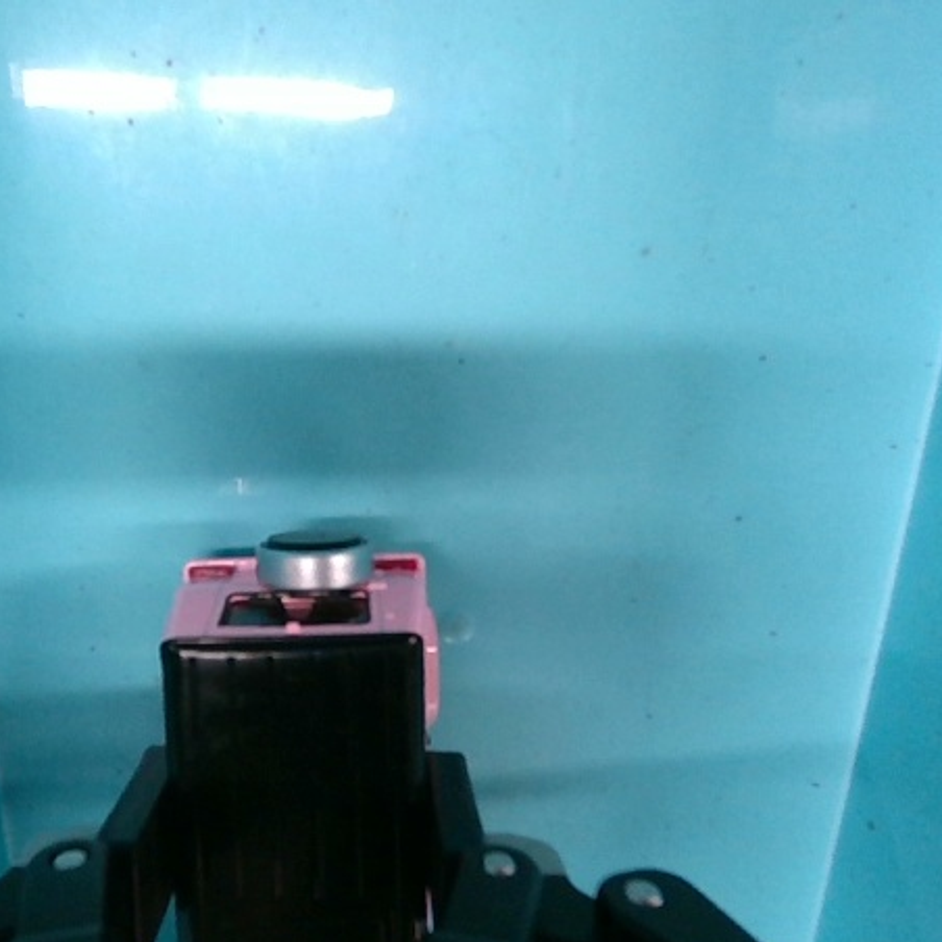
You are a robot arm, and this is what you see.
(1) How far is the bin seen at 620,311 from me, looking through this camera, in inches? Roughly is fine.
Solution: 7 inches
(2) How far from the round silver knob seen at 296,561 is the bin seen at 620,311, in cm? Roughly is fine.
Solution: 9 centimetres
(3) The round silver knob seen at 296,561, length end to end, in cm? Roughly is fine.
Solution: 2 centimetres
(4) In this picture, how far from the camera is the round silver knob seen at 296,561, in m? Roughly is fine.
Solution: 0.14 metres
